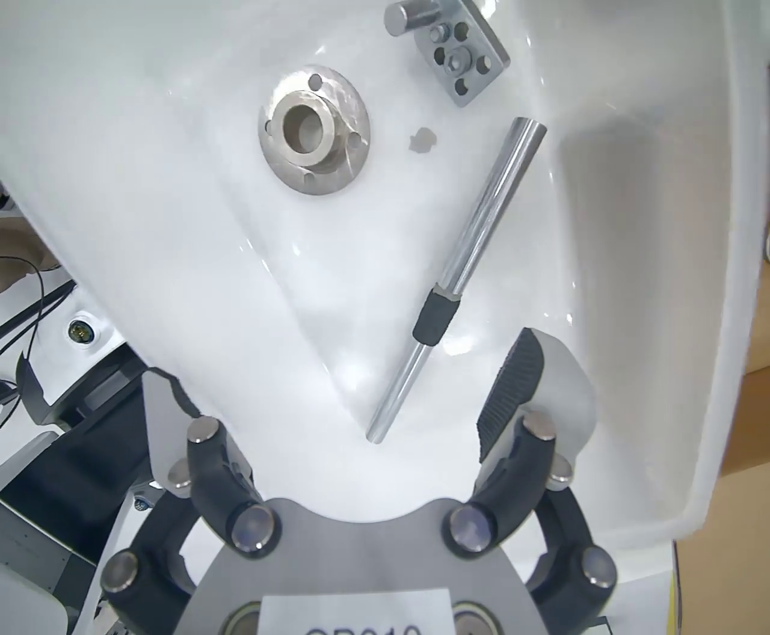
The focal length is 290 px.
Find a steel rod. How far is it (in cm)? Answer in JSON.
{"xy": [468, 264], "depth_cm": 16.0}
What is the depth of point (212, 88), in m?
0.140
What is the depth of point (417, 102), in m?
0.138
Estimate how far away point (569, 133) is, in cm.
13.9
